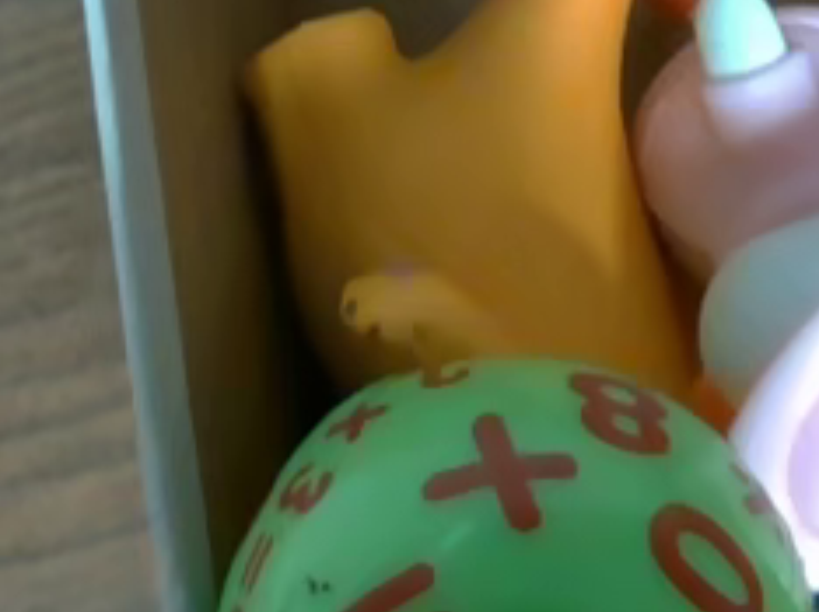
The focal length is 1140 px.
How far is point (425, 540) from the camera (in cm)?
9.6
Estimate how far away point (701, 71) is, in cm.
17.8
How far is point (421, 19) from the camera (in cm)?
22.9
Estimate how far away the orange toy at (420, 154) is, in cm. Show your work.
Actual span: about 5.3 cm
Opposite edges: (275, 163), (625, 142)
Apparent span = sqrt((625 - 275)^2 + (163 - 142)^2) = 351 px
Distance = focal length * actual span / apparent span = 1140 * 5.3 / 351 = 17.2 cm
